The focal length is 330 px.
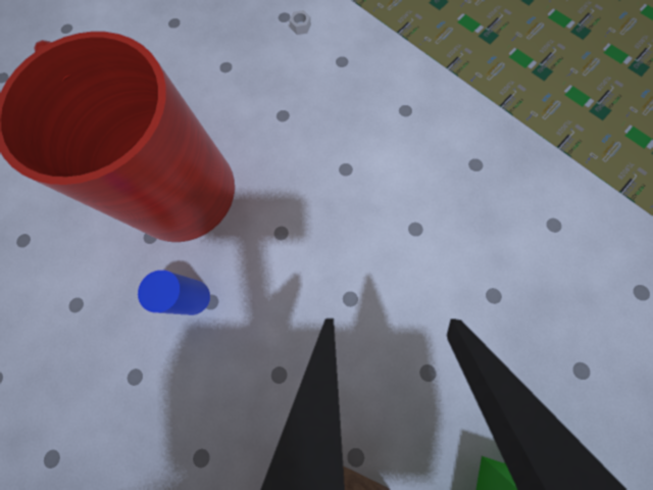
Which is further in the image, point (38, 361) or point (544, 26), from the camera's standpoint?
point (544, 26)

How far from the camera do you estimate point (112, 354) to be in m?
0.187

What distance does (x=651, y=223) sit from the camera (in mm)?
192

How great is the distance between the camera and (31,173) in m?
0.120

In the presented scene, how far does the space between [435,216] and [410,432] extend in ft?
0.389

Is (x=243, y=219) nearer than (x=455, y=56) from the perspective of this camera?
Yes

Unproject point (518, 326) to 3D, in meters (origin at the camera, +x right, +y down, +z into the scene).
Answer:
(0.105, 0.044, 0.181)

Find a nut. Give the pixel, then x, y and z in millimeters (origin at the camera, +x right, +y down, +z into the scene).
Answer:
(300,18), at (-18, -159, 234)

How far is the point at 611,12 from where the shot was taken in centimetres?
95.9

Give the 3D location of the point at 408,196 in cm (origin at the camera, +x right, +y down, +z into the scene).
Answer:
(5.0, -2.9, 20.2)

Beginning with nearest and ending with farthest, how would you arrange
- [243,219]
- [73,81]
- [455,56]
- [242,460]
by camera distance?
[73,81] → [242,460] → [243,219] → [455,56]

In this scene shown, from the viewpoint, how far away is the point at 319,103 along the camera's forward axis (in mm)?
220

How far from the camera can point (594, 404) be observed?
17.1cm

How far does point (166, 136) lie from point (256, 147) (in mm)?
89

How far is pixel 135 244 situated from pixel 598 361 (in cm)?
26.9

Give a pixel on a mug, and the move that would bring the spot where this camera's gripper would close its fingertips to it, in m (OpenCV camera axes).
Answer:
[99,120], offset (-0.136, -0.089, 0.066)

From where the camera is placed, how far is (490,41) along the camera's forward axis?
95.3 cm

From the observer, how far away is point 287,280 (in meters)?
0.193

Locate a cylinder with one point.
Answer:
[172,294]

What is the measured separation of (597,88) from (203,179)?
115.6 cm
